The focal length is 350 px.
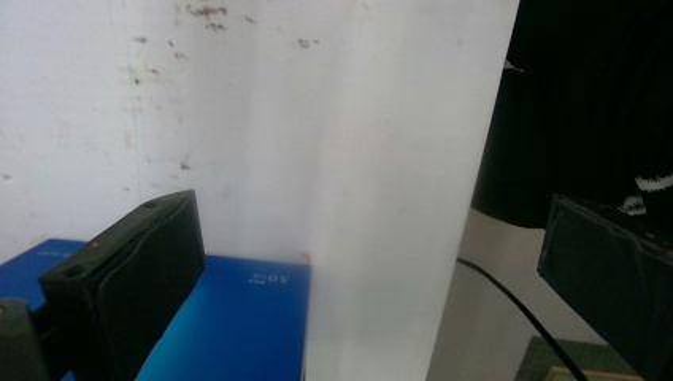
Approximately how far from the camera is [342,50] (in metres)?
0.272

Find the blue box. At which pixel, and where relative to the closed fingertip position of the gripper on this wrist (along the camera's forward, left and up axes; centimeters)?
(238, 326), offset (12.8, 7.8, -8.8)

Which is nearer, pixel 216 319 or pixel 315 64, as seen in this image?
pixel 216 319

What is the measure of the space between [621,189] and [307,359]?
1.312 ft

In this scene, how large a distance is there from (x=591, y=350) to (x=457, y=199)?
1266 mm

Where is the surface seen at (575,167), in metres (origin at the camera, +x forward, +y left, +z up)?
(0.404, -0.281, 0.028)

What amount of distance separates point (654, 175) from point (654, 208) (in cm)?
3.8

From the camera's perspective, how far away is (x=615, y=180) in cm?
39.0

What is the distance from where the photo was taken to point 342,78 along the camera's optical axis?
0.278 metres

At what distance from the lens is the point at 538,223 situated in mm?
464

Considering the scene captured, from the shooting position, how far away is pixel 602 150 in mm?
388

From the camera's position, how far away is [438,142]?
29.8 cm

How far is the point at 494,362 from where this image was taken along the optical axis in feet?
3.920

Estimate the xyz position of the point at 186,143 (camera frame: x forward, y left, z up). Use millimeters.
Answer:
(291, 127, 40)

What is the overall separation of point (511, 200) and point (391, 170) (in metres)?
0.229

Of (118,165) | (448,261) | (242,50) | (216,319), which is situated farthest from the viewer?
(448,261)

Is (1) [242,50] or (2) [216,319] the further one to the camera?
(1) [242,50]

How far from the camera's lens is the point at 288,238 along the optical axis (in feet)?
1.058
